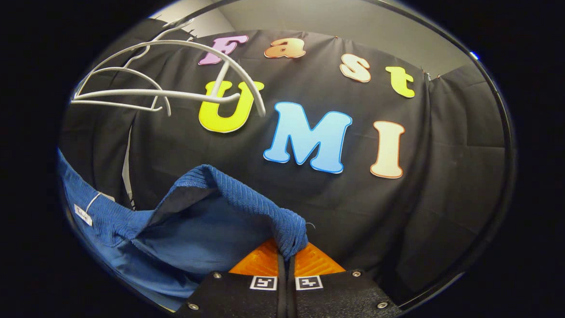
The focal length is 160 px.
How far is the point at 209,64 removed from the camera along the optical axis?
671 mm

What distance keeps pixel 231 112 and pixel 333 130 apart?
472 millimetres

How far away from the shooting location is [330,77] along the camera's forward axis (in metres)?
0.638

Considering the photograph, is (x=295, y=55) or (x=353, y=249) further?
(x=295, y=55)

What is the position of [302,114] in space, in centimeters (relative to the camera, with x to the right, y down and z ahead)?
(8.5, -21.8, 64.1)

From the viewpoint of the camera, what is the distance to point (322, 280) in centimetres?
5.4

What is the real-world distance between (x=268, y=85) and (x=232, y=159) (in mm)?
428

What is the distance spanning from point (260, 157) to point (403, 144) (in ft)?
2.207

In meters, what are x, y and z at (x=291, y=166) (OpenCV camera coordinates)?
(0.038, 0.036, 0.629)

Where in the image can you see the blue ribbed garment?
(208,229)

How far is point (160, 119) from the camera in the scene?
0.635 m

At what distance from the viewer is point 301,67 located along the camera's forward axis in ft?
2.139

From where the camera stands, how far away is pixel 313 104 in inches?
25.10

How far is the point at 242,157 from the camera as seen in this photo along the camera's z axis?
2.115ft

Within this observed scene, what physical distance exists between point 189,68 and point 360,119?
3.351 ft

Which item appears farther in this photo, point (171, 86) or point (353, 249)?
point (171, 86)

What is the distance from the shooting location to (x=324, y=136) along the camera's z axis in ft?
2.051
